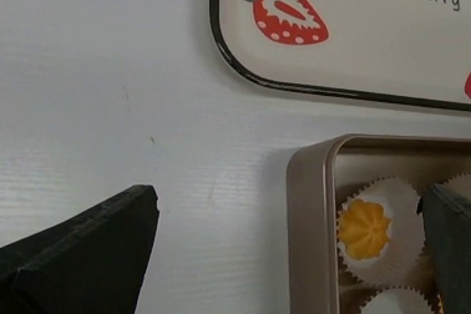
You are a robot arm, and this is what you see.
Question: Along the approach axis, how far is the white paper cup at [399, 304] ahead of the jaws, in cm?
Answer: The forward offset of the white paper cup at [399, 304] from the gripper's fingertips along the approach axis is 4.5 centimetres.

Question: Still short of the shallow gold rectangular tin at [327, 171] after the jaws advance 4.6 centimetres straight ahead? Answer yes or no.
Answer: Yes.

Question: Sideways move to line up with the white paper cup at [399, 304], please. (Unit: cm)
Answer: To line the gripper up with the white paper cup at [399, 304], it needs to move 7.1 centimetres to the right.

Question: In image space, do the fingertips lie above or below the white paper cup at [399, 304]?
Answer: In the frame, the fingertips are above the white paper cup at [399, 304].

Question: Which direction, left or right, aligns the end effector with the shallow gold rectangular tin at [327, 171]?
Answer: The side of the gripper that the shallow gold rectangular tin at [327, 171] is on is the right.

